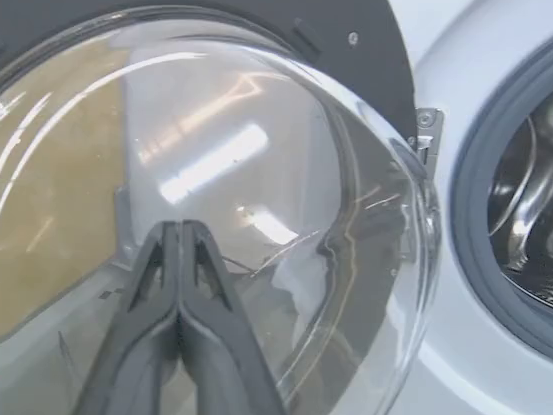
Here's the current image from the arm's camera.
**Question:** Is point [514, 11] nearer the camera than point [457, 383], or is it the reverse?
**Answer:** Point [514, 11].

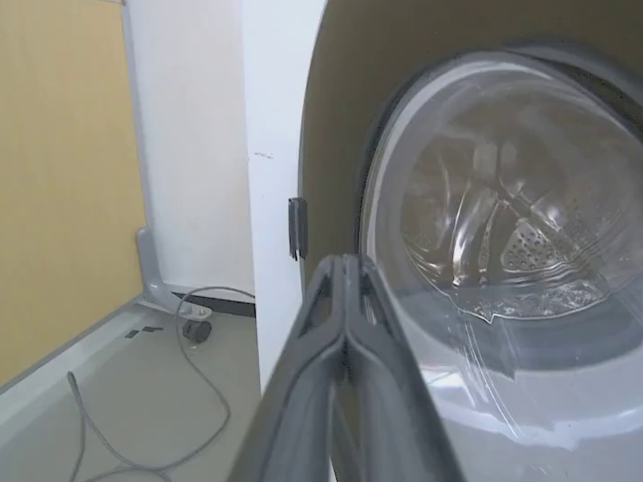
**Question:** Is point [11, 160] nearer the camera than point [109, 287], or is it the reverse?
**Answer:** Point [11, 160].

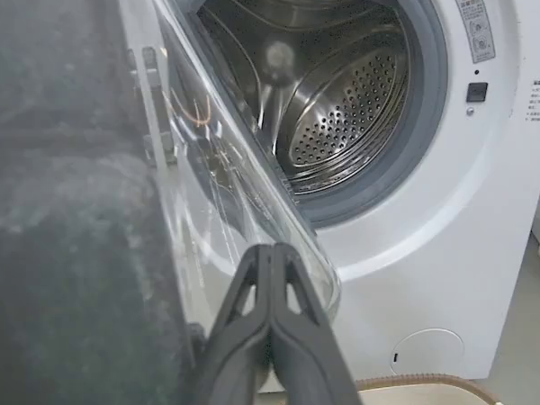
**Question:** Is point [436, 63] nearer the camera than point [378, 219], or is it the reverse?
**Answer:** Point [436, 63].

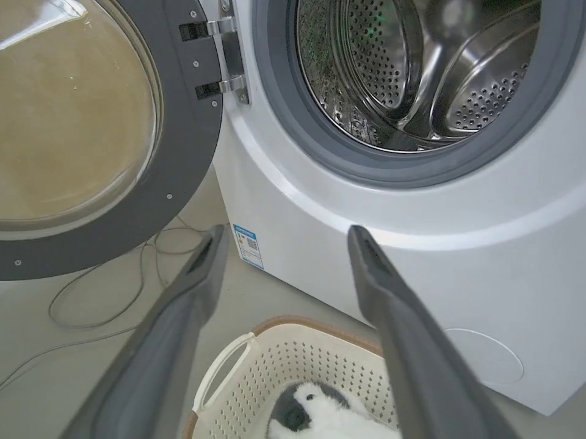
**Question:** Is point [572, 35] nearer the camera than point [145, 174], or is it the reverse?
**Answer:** Point [572, 35].

